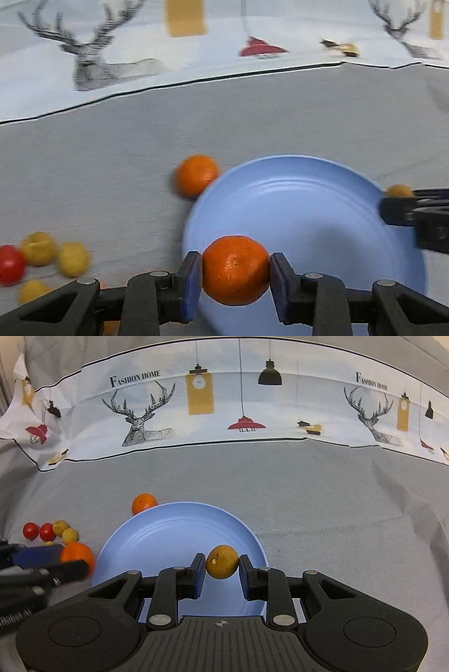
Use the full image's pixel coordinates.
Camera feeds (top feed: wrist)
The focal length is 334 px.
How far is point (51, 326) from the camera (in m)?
0.064
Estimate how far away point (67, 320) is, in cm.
6.8
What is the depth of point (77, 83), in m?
0.384
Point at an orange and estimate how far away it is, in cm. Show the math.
Location: (236, 270)
Endpoints: (235, 235), (235, 306)
Apparent span = 306 - 235 = 71 px
Actual span ≈ 3.4 cm
Depth = focal length × actual span / apparent span = 334 × 3.4 / 71 = 16.0 cm
